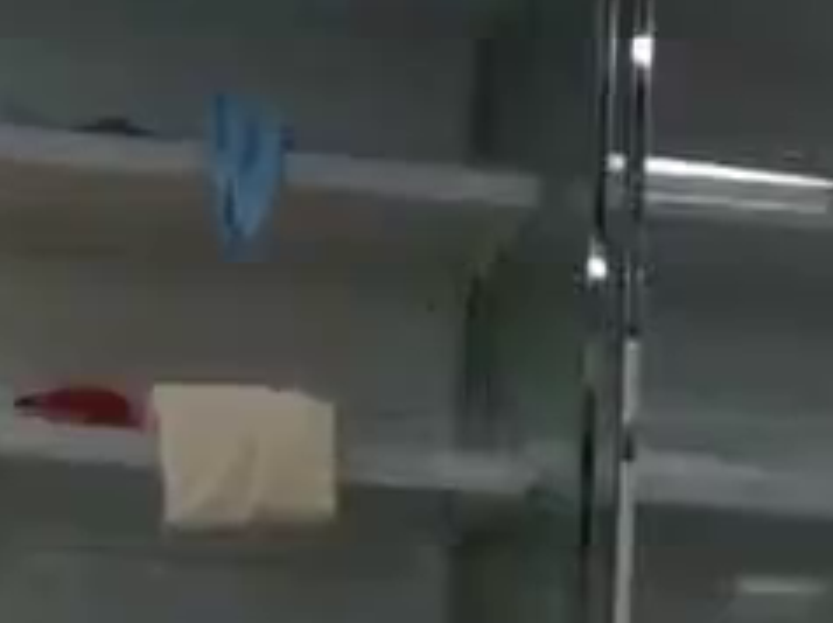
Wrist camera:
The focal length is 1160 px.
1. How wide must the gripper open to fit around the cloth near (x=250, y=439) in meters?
Approximately 0.19 meters.
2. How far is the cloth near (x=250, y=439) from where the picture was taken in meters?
Approximately 1.28 meters.
